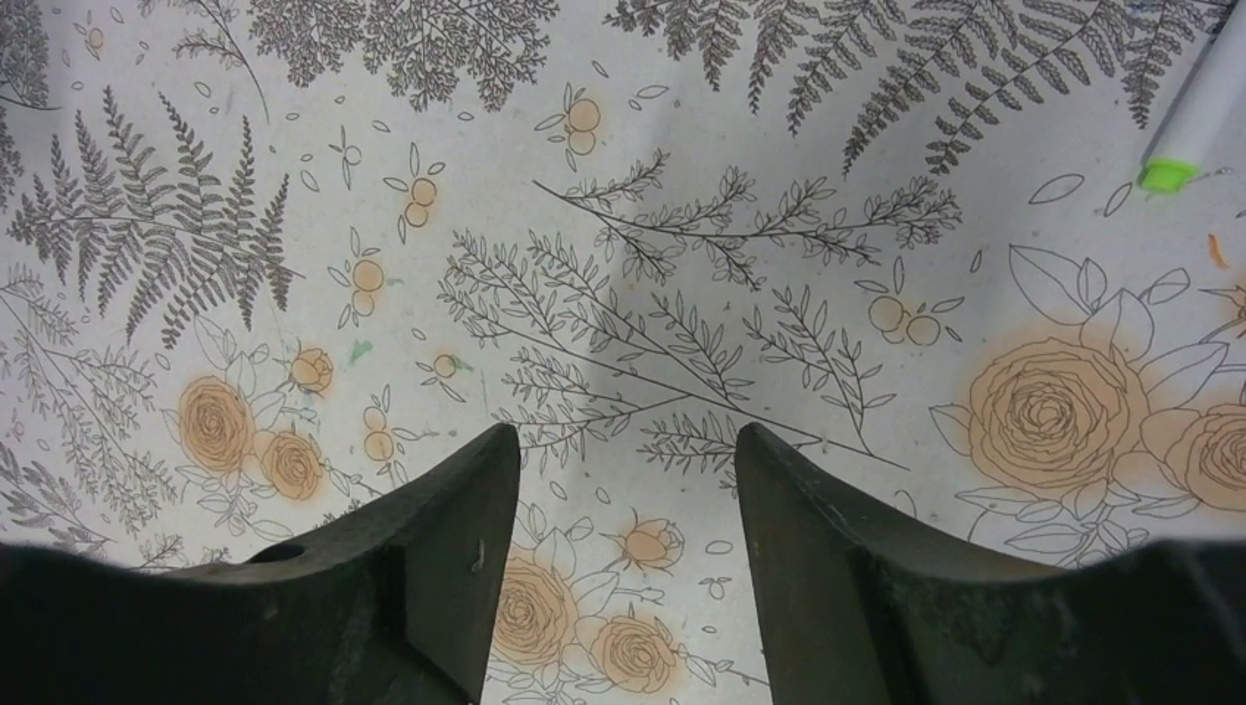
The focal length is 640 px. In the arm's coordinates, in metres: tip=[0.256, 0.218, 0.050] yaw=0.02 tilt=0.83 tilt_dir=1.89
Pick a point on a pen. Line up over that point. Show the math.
Pen: pixel (1205, 118)
Spot straight below the gripper: (675, 406)
Error right in the image ≈ 0.124 m
Error up in the image ≈ 0.072 m
Image right, in the arm's axes = (cos(yaw), sin(yaw)) = (cos(0.02), sin(0.02)) = (1.000, 0.020)
Image up, in the arm's axes = (-sin(yaw), cos(yaw)) = (-0.020, 1.000)
Move = error right * image right + error up * image up = 0.124 * (1.000, 0.020) + 0.072 * (-0.020, 1.000) = (0.123, 0.074) m
New position = tip + move = (0.256, 0.218) + (0.123, 0.074) = (0.379, 0.292) m
Distance to move = sqrt(0.123^2 + 0.074^2) = 0.144 m
Already lined up (within 0.02 m)? 0.144 >= 0.02, so no
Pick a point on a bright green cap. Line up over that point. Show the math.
Bright green cap: pixel (1170, 172)
Spot straight below the gripper: (675, 406)
Error right in the image ≈ 0.119 m
Error up in the image ≈ 0.061 m
Image right, in the arm's axes = (cos(yaw), sin(yaw)) = (cos(0.02), sin(0.02)) = (1.000, 0.020)
Image up, in the arm's axes = (-sin(yaw), cos(yaw)) = (-0.020, 1.000)
Move = error right * image right + error up * image up = 0.119 * (1.000, 0.020) + 0.061 * (-0.020, 1.000) = (0.118, 0.063) m
New position = tip + move = (0.256, 0.218) + (0.118, 0.063) = (0.374, 0.281) m
Distance to move = sqrt(0.118^2 + 0.063^2) = 0.134 m
Already lined up (within 0.02 m)? 0.134 >= 0.02, so no
